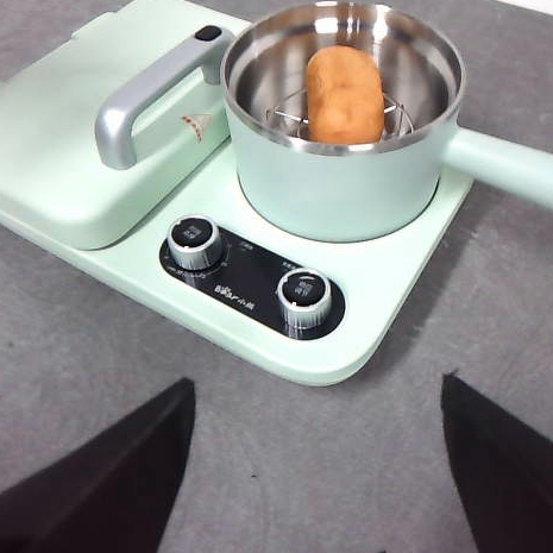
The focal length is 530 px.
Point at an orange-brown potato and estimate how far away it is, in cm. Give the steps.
Position in the image: (344, 82)
Endpoints: (307, 96), (380, 92)
Size in the image = √((380 − 307)² + (96 − 92)²) = 73 px
Physical size ≈ 4.9 cm
Depth = focal length × physical size / size in the image = 530 × 4.9 / 73 = 35.6 cm
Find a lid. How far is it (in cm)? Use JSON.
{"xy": [16, 149], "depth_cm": 37.7}
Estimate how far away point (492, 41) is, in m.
0.621
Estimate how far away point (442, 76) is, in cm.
35.9
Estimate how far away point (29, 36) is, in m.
0.620
